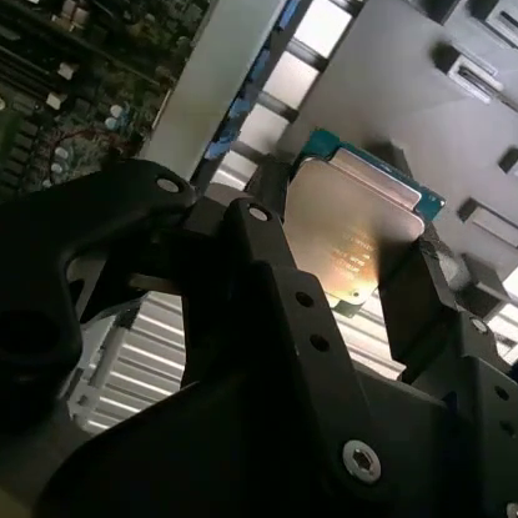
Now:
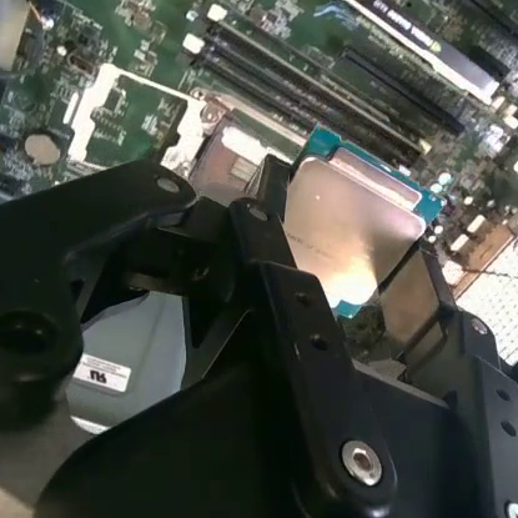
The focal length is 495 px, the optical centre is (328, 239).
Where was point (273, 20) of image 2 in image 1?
out of view
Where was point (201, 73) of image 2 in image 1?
out of view
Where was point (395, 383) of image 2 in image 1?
on the gripper
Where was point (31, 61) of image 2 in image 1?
out of view
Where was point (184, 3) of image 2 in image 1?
out of view
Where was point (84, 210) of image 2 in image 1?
on the gripper
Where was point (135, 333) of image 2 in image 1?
out of view
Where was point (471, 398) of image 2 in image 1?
on the gripper
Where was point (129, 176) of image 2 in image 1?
on the gripper
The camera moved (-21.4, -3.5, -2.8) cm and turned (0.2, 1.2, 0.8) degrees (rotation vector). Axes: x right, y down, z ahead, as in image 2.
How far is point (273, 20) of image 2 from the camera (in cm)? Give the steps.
Same point in image 1: out of view, so can't triangulate
Estimated depth ≈ 27.6 cm
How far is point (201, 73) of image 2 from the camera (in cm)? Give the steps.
Same point in image 1: out of view, so can't triangulate
Estimated depth ≈ 28.7 cm
